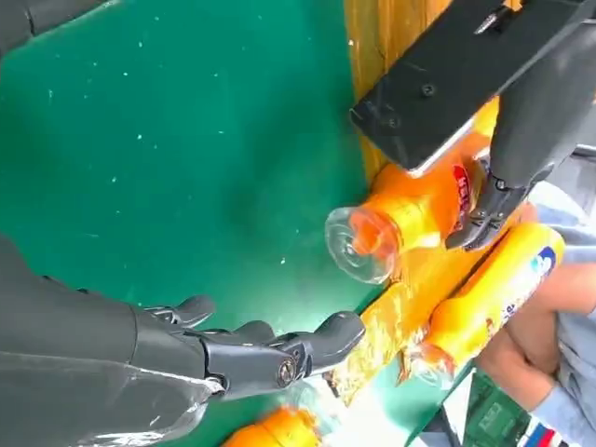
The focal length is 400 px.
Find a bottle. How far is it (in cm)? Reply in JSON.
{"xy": [411, 213], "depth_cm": 29.4}
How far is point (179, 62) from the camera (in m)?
0.203
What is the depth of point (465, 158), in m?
0.307
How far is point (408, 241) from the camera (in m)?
0.294
